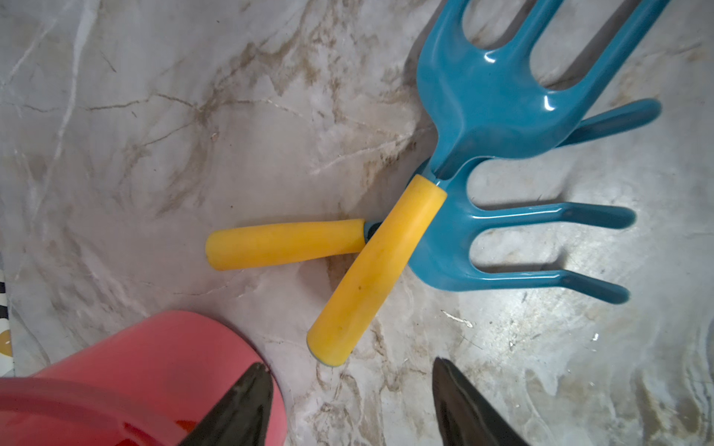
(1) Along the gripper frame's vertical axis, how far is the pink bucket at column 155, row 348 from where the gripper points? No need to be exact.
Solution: down 2 in
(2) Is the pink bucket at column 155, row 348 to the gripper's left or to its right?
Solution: left
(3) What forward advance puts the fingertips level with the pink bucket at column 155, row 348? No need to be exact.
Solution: about 2 in
